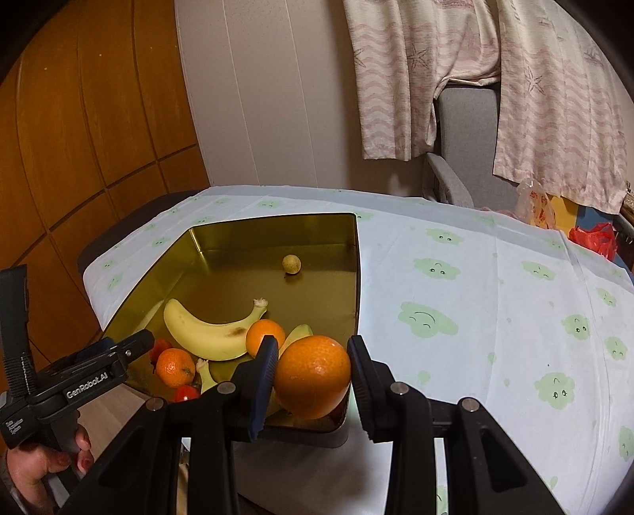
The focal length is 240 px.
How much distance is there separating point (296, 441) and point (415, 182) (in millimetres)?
1326

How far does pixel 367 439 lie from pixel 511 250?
37.2 cm

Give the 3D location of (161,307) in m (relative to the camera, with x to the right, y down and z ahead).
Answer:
(-0.218, 0.045, 0.303)

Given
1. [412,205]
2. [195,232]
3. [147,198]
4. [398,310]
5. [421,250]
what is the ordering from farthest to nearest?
[147,198]
[412,205]
[195,232]
[421,250]
[398,310]

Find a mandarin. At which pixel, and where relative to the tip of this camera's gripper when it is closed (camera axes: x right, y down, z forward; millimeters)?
(174, 366), offset (-127, 45, 57)

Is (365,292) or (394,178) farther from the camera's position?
(394,178)

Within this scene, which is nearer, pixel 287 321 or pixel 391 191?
pixel 287 321

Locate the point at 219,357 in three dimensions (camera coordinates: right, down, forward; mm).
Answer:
(-88, 78, 213)

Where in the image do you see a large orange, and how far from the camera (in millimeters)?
(312, 376), 95 millimeters

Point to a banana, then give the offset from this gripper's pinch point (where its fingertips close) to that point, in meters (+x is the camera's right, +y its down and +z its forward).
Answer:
(209, 332), offset (-0.100, 0.018, 0.088)

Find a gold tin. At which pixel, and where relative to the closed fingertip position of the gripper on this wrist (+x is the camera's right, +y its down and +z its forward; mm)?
(277, 234), offset (-54, -101, 238)

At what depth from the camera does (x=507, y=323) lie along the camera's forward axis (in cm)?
20.9

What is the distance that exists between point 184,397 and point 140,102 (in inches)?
61.44

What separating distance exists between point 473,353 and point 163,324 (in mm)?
367

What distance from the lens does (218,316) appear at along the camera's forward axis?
0.916 feet

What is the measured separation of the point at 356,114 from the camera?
1.030 metres

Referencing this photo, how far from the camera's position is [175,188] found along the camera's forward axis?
1302mm

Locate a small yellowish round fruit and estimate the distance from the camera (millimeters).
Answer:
(291,263), 312 millimeters

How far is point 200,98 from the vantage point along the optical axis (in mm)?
1161

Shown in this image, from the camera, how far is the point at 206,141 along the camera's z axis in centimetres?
138.5

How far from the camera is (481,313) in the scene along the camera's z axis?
0.752ft

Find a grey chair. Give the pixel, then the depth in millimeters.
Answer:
(468,131), 695 millimeters

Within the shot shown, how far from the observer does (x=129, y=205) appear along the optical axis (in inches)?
39.60
